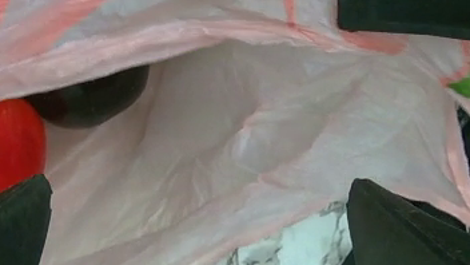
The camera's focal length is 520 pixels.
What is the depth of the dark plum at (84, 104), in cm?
26.0
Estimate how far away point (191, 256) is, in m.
0.209
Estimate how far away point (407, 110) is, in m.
0.221
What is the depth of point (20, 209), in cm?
12.7
